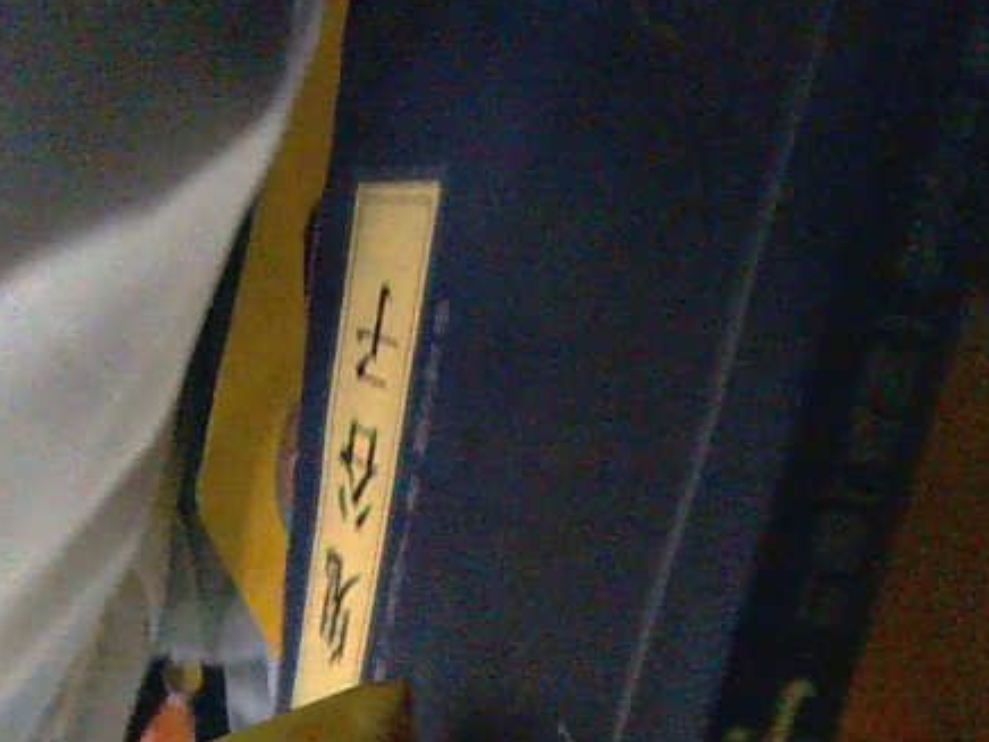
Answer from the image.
The gap from the gripper tips to the narrow cream label at (364, 434) is around 40 millimetres.
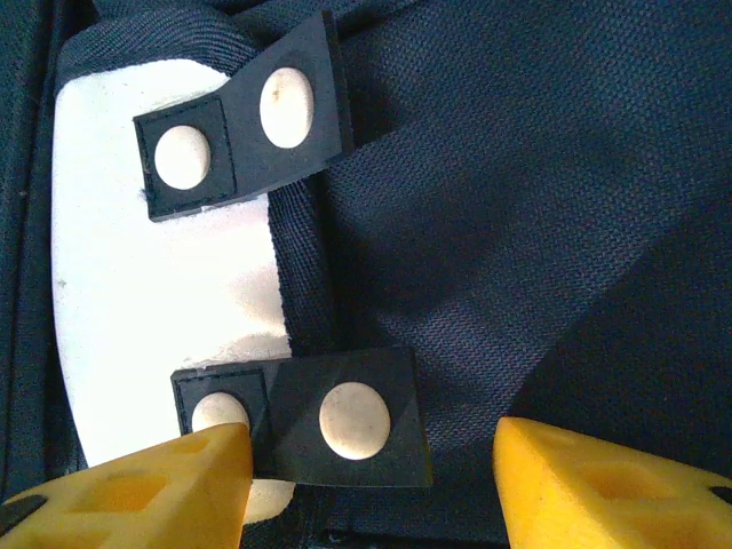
The gap from the gripper tips to the white snap at (355, 420) is around 16 millimetres.
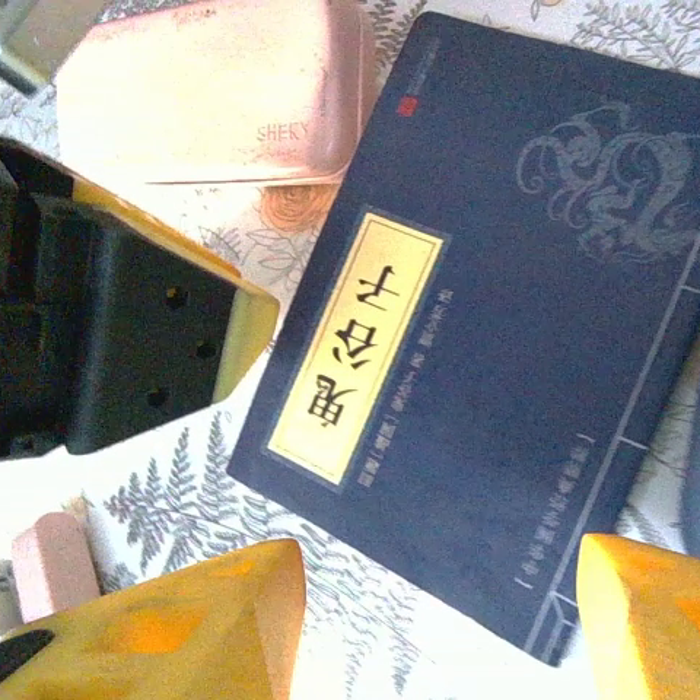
The gap from the gripper tips to the pink case at (213, 88) is around 212 millimetres.
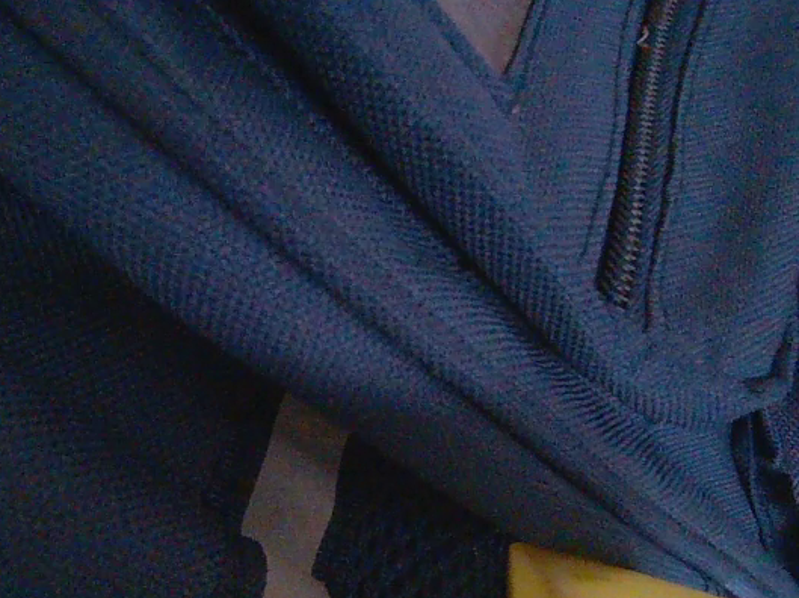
The gap from the gripper tips to the zip at (632, 165) is around 106 millimetres.
